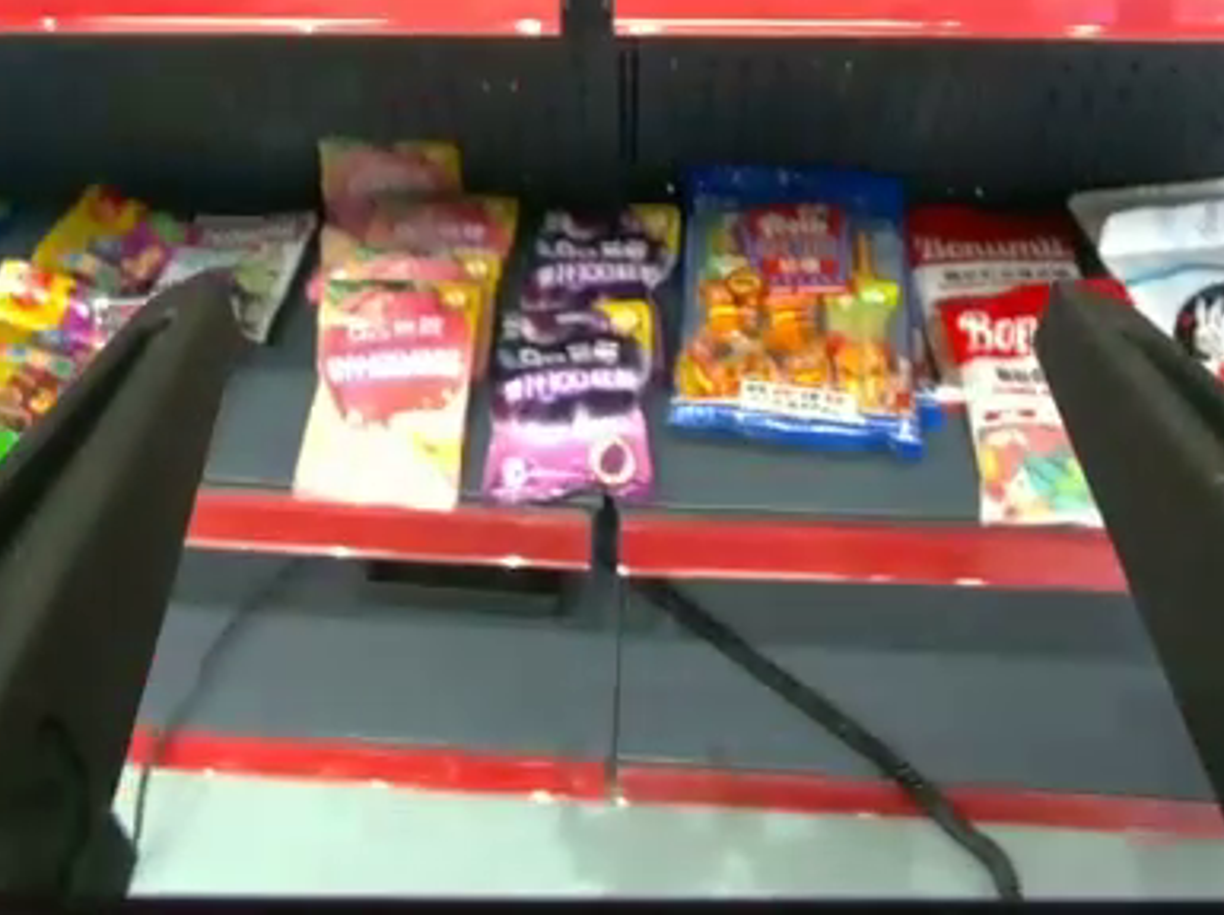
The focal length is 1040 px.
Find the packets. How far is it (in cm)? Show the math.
Location: (567, 344)
Endpoints: (498, 342), (659, 362)
Size in the image = √((659 - 498)² + (362 - 342)²) = 162 px
Actual size ≈ 11.3 cm
Depth = focal length × actual size / size in the image = 1040 × 11.3 / 162 = 72.5 cm
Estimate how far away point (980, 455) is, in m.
0.66
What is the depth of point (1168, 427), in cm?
9.9
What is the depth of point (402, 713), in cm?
98.3
